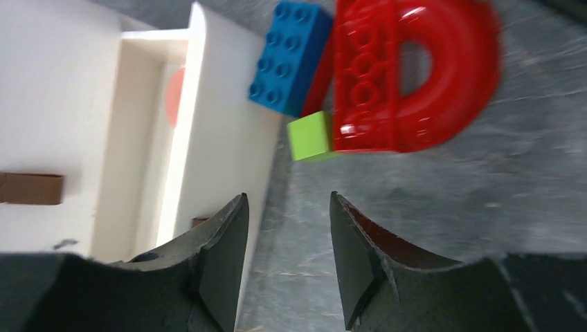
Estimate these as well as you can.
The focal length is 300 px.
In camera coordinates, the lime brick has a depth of 7.0 inches.
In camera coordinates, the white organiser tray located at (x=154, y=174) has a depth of 10.7 inches.
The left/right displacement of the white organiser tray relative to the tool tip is 4.9 inches to the left.
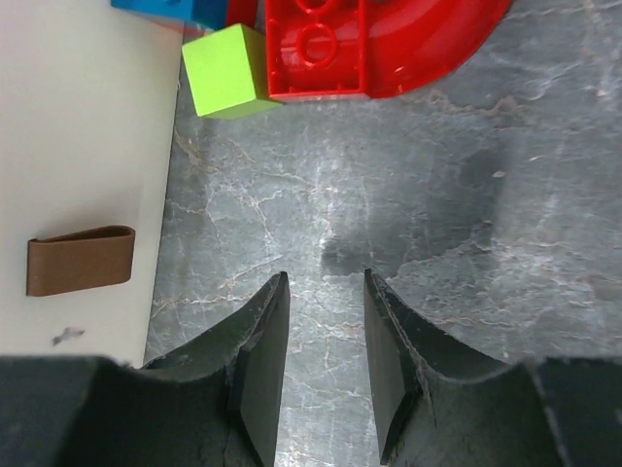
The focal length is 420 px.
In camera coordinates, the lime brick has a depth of 5.5 inches.
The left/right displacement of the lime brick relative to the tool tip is 1.3 inches to the left.
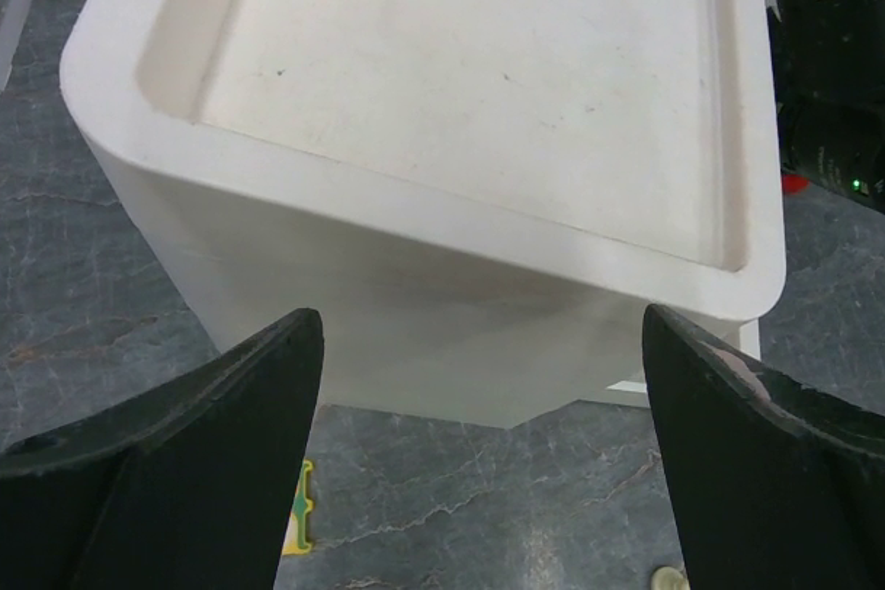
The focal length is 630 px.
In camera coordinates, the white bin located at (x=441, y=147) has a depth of 7.4 inches.
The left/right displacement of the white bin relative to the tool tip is 0.5 inches to the left.
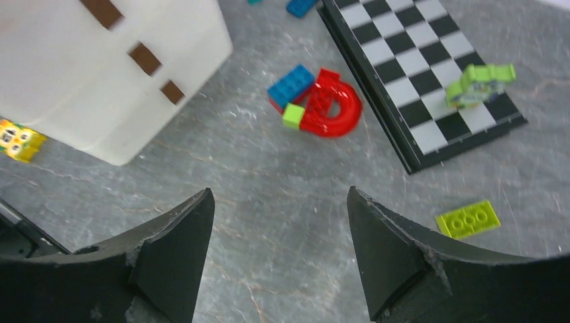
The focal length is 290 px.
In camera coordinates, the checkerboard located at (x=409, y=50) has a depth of 16.2 inches.
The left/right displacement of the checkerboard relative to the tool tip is 7.1 inches to the right.
